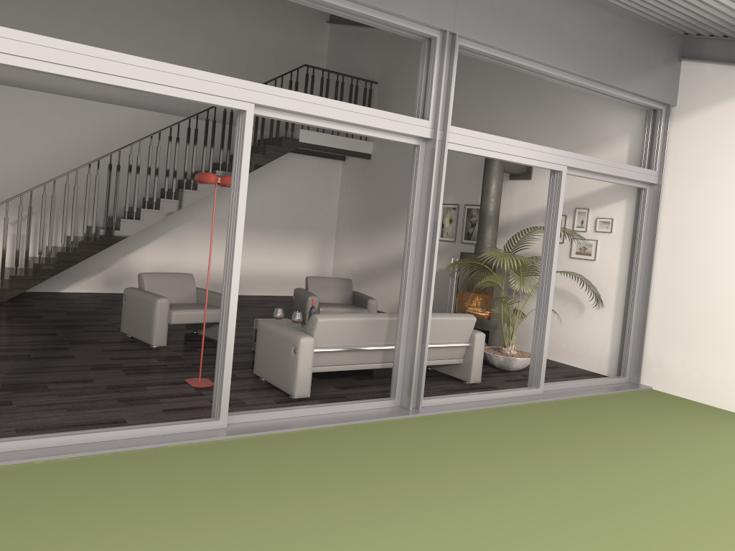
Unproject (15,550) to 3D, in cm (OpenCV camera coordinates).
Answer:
(-147, 125, 265)

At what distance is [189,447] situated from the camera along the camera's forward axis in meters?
3.97

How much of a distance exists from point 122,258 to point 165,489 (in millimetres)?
7651

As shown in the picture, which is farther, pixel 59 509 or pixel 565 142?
pixel 565 142

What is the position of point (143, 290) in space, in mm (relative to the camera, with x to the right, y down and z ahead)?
(-2450, 430, 6947)

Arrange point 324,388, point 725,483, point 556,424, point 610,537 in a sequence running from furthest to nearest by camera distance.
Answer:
point 324,388
point 556,424
point 725,483
point 610,537

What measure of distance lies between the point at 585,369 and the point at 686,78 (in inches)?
137

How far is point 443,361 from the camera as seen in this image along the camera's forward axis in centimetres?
620

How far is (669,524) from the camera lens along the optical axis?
138 inches

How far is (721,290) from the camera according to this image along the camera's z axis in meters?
6.37

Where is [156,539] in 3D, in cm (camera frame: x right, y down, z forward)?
(-94, 129, 284)

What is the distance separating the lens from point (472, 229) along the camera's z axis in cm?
935

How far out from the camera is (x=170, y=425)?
4.10 metres

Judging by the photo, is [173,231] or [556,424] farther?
[173,231]

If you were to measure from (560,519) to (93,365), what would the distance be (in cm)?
419

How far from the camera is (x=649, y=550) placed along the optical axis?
317cm

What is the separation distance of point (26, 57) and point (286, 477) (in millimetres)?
2746

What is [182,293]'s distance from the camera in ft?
24.2

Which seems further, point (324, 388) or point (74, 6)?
point (74, 6)

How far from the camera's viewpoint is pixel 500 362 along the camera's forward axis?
705 centimetres

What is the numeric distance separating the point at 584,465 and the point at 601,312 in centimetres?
351

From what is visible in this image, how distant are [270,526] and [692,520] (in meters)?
2.37

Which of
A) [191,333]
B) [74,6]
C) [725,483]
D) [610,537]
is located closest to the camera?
[610,537]
